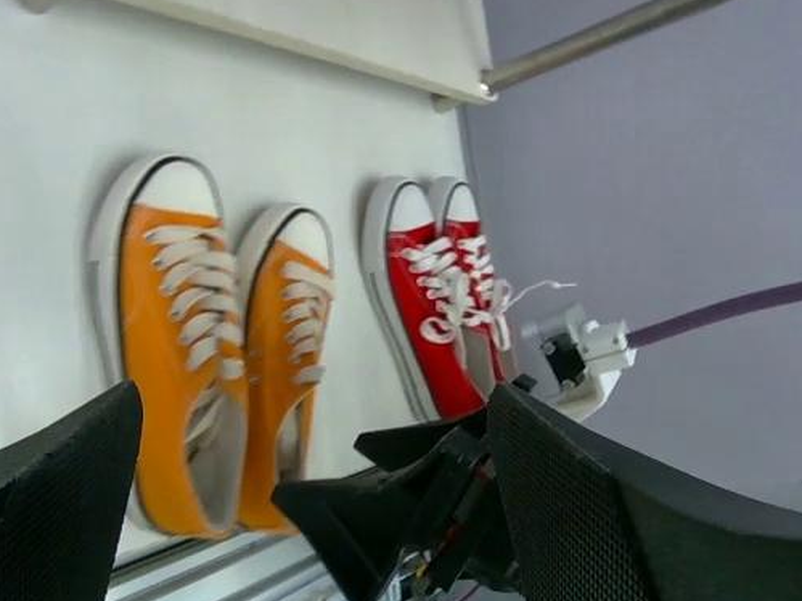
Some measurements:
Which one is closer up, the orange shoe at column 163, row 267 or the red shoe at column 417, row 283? orange shoe
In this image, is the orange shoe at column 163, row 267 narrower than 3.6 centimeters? no
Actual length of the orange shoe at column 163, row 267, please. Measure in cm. 23.5
